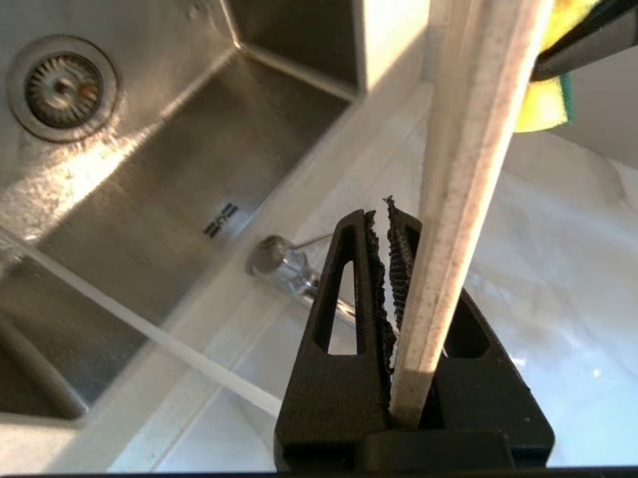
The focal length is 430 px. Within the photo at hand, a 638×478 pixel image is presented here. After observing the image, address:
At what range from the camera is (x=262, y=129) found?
1.960 feet

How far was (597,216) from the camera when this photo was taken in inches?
26.89

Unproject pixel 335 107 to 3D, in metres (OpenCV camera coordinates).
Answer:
(0.025, -0.187, 0.612)

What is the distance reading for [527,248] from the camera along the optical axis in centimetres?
66.3

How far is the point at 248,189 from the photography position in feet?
1.839

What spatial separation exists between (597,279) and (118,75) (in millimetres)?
729

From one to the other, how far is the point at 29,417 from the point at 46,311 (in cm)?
13.9

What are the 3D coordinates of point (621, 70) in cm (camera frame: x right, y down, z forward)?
(44.4, -24.8, 60.1)

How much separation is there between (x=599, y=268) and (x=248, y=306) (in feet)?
1.765

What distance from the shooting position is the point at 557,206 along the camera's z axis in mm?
697

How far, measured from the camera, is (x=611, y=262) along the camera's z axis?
64.4 centimetres

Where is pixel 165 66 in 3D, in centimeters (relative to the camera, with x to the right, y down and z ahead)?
(-20.4, -23.0, 57.9)

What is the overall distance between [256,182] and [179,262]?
0.139 meters

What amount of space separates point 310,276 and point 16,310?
339 millimetres

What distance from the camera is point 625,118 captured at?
2.155 feet

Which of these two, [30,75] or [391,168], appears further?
[391,168]

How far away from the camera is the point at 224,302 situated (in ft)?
1.846

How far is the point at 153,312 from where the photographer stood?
49.5cm

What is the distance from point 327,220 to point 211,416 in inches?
12.41
